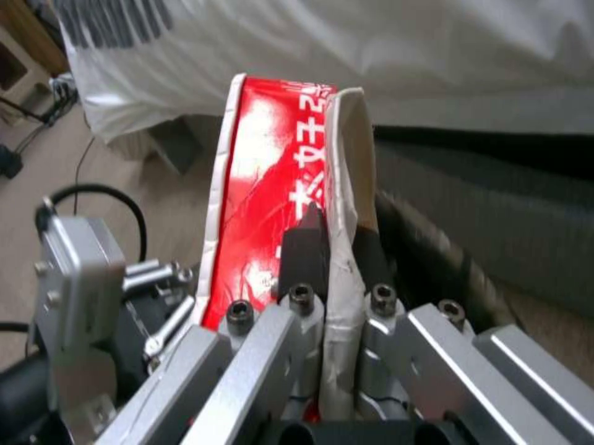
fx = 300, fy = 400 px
### For this image, determine the depth of the spot at (559, 54). Use a full sentence.
Measured from the camera, the spot at (559, 54) is 27.4 cm away.

### For this image, determine the depth of the spot at (267, 228). Use a full sentence.
Measured from the camera, the spot at (267, 228) is 14.8 cm away.

### For this image, determine the depth of the spot at (519, 118). Use a full sentence.
Measured from the camera, the spot at (519, 118) is 33.3 cm away.

### For this image, determine the depth of the spot at (317, 127). Use a full sentence.
Measured from the camera, the spot at (317, 127) is 16.2 cm away.

### For this image, determine the depth of the spot at (214, 240). Use a full sentence.
Measured from the camera, the spot at (214, 240) is 14.5 cm away.

### For this image, determine the depth of the spot at (301, 114). Use a full sentence.
Measured from the camera, the spot at (301, 114) is 16.7 cm away.

